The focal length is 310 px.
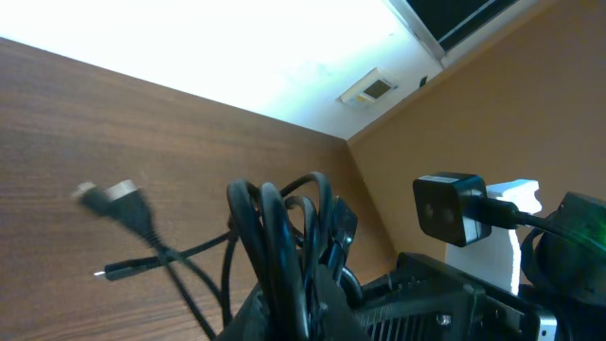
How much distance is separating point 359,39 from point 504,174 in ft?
1.59

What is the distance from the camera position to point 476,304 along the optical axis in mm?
172

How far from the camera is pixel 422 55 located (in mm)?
773

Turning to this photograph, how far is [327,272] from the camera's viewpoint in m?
0.09

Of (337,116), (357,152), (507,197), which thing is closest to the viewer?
(507,197)

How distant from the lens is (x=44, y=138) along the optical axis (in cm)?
38.2

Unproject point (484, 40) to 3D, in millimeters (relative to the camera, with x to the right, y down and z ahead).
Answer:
(479, -347, 807)

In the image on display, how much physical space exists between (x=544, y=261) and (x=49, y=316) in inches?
17.04

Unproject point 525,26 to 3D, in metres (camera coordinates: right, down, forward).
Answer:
(0.546, -0.354, 0.746)

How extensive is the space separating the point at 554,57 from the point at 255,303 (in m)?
0.92

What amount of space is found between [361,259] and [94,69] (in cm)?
66.9

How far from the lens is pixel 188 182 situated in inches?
19.98

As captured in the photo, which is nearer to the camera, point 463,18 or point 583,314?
point 583,314

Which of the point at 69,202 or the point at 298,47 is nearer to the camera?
the point at 69,202

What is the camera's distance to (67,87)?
437 millimetres

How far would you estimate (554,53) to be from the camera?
704 mm

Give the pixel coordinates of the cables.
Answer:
(273, 232)

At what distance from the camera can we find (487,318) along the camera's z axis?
17.6 cm
